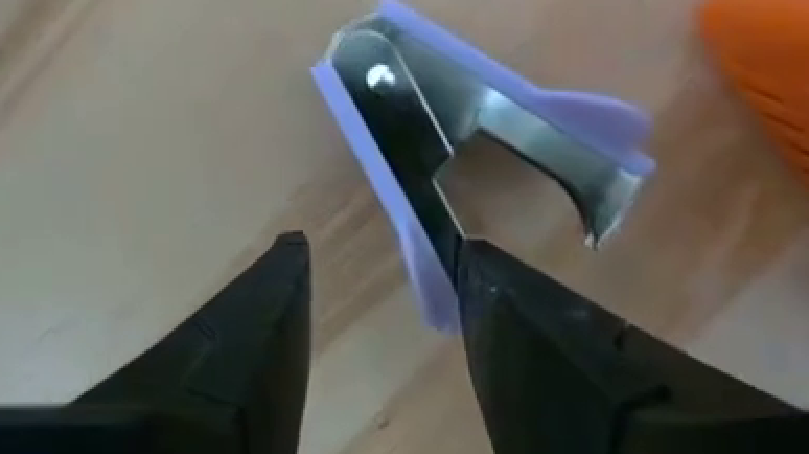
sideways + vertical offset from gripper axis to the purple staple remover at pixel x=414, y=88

To line the gripper up with the purple staple remover at pixel x=414, y=88 in its own frame, it should move 0.4 cm to the right and 2.7 cm up.

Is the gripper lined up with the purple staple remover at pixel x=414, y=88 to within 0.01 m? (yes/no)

No.

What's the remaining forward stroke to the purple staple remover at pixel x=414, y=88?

The approach depth from the fingertips to the purple staple remover at pixel x=414, y=88 is about 0.8 cm.

